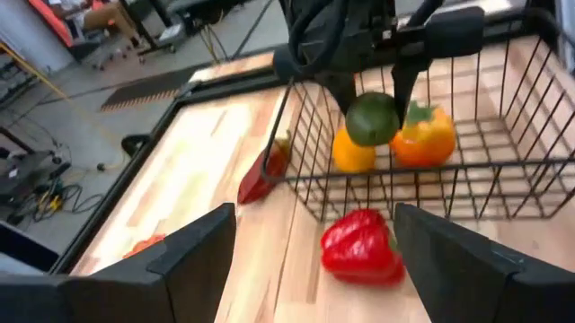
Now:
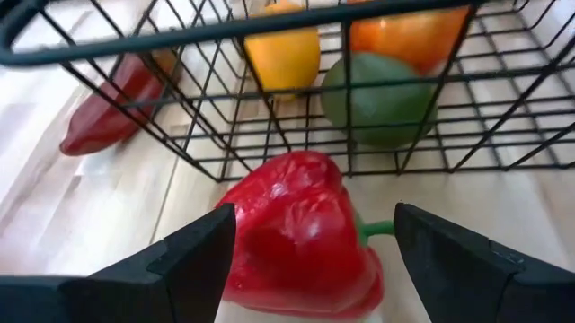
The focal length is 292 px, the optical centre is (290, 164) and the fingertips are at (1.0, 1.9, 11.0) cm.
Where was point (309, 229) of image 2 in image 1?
[368, 242]
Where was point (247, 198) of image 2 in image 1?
[338, 230]
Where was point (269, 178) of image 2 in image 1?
[349, 221]
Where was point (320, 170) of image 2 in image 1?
[374, 217]
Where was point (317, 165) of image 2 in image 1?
[373, 215]
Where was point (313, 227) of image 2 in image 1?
[370, 241]
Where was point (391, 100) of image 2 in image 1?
[417, 181]
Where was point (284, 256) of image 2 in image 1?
[356, 254]
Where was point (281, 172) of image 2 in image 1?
[355, 218]
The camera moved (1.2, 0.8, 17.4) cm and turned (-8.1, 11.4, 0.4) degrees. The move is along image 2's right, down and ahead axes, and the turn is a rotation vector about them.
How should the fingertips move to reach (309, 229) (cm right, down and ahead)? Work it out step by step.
Match in image 1: (368, 242)
Lens distortion: small
Without the rotation = (368, 242) rotated by (8.1, -11.4, -0.4) degrees = (307, 197)
Shift in y = 197 − 229 = -32 px
Pixels from centre = 197 − 164 = 33 px
Depth = (focal length × move down − pixels from centre × move ahead) ÷ shift = (292 × 0.8 − 33 × 17.4) ÷ (-32) = (233.6 − 574.2) ÷ (-32) = -340.6 ÷ (-32) = 10.6 cm
Right of the camera = (x − centre x) × depth ÷ focal length = (309 − 290) × 10.6 ÷ 292 = 0.7 cm
Down from the camera = (y − centre y) × depth ÷ focal length = (229 − 164) × 10.6 ÷ 292 = 2.4 cm
Offset = (right, down, depth) − fingertips = (0.7, 2.4, 10.6) − (1.0, 1.9, 11.0) = (-0.3, 0.5, -0.4) cm
Between the fingers? yes
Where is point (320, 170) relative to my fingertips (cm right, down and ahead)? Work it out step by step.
Match in image 1: (374, 217)
Lens distortion: small
Without the rotation = (374, 217) rotated by (8.1, -11.4, -0.4) degrees = (313, 174)
Shift in x = 313 − 320 = -7 px, too small to triangulate
Estimated depth ≈ 11.6 cm
Right of the camera = (x − centre x) × depth ÷ focal length = (320 − 290) × 11.6 ÷ 292 = 1.2 cm
Down from the camera = (y − centre y) × depth ÷ focal length = (170 − 164) × 11.6 ÷ 292 = 0.2 cm
Offset = (right, down, depth) − fingertips = (1.2, 0.2, 11.6) − (1.0, 1.9, 11.0) = (0.2, -1.7, 0.6) cm
Between the fingers? maybe
